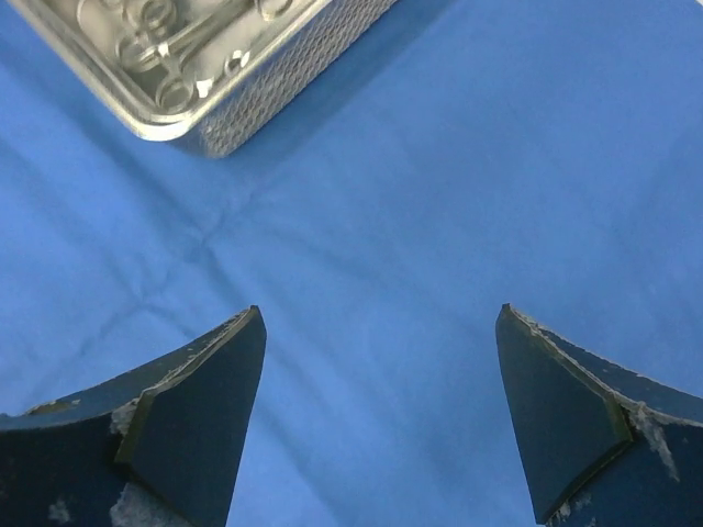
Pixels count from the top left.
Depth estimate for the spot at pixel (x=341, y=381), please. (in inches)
approximately 11.6 in
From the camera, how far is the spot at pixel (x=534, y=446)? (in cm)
approximately 11.0 cm
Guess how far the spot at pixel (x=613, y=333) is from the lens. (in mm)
approximately 281 mm
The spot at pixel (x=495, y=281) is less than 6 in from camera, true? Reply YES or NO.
NO
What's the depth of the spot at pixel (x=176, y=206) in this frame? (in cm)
approximately 31.9 cm
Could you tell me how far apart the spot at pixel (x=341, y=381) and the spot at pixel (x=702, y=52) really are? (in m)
approximately 0.322 m
